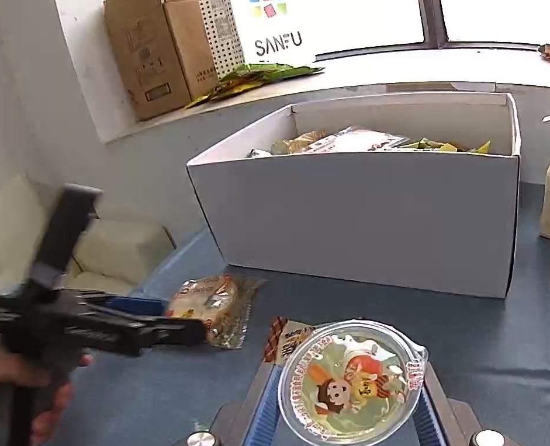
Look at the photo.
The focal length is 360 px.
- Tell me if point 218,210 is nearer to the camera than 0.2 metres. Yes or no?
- no
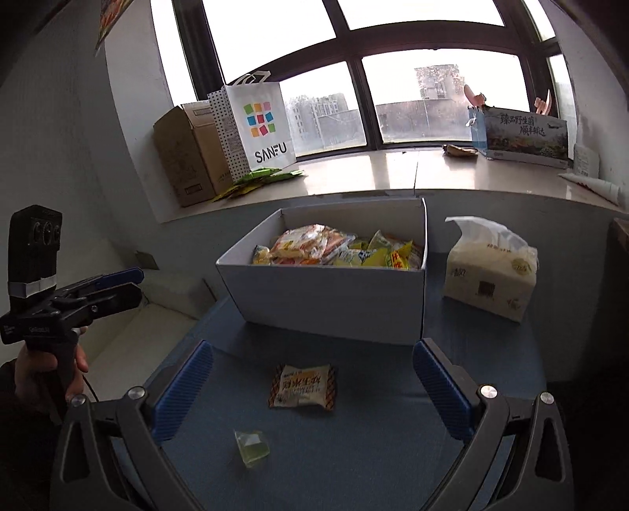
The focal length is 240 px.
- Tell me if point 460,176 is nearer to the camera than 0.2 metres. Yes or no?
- no
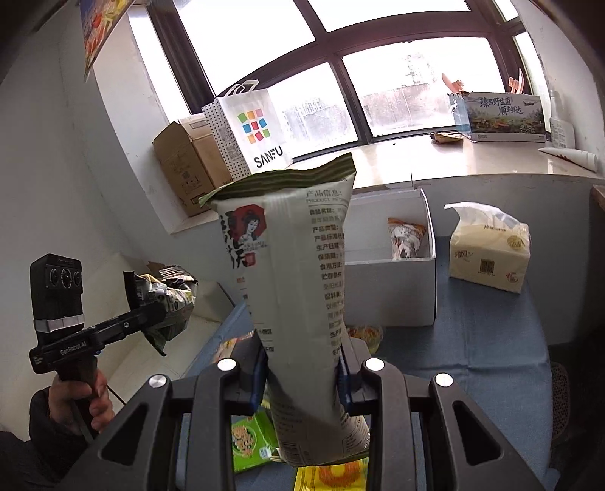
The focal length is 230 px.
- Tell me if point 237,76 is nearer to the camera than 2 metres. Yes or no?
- yes
